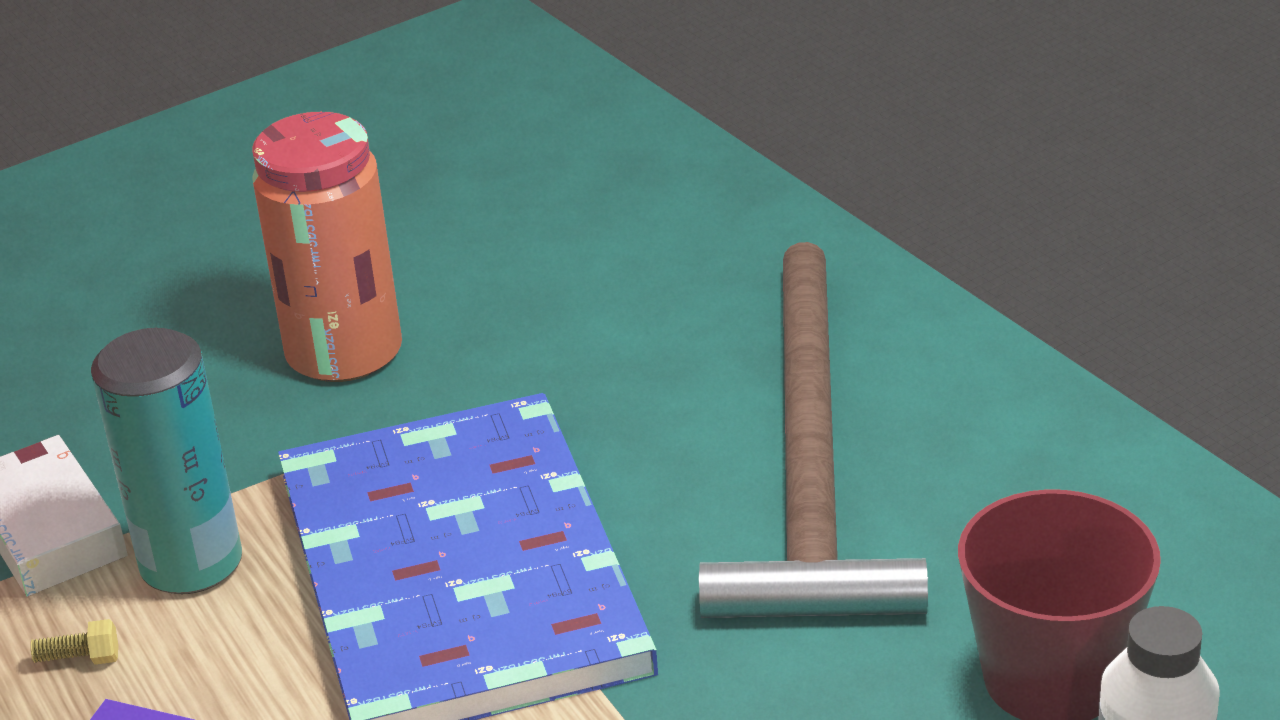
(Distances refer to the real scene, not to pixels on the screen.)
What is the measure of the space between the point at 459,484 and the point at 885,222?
1821 mm

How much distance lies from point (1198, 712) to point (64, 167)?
2.861 ft

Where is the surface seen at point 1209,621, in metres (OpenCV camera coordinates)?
(0.274, 0.126, 1.167)

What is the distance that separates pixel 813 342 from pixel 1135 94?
6.611 ft

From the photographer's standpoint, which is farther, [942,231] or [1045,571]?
[942,231]

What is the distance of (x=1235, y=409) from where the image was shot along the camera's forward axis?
267.5cm

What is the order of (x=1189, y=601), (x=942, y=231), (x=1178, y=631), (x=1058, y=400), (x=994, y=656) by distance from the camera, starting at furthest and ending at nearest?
(x=942, y=231), (x=1058, y=400), (x=1189, y=601), (x=994, y=656), (x=1178, y=631)

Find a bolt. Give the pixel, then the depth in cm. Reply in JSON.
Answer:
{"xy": [79, 644], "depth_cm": 118.3}

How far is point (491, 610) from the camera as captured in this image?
3.865 ft

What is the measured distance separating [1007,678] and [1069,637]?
1.93 inches

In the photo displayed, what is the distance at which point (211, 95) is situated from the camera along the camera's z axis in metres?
1.64

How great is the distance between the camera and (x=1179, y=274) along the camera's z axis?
2.89 m

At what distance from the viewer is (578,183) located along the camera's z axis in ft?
4.99

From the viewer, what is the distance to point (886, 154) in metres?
3.15

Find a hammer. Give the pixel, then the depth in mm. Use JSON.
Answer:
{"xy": [810, 491], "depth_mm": 1224}

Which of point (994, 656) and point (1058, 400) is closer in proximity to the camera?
point (994, 656)

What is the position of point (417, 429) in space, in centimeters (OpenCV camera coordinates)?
(-11.9, 3.7, 129.8)

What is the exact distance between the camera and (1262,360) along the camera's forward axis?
2.74 metres

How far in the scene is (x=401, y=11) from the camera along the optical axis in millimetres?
3546
